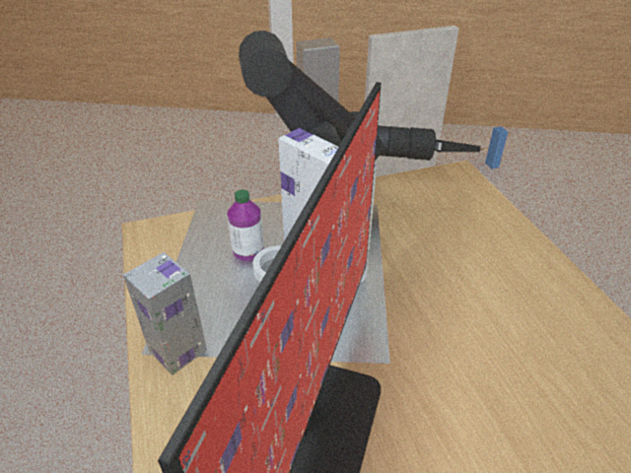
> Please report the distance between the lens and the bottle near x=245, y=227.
~104.3 cm
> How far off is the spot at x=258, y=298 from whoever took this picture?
~41.5 cm
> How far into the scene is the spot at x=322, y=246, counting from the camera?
~58.8 cm
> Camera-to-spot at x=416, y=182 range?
~132.8 cm
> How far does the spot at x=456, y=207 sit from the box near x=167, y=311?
~75.1 cm
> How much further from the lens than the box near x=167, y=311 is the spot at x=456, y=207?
~44.7 cm
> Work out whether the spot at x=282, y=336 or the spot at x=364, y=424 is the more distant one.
the spot at x=364, y=424
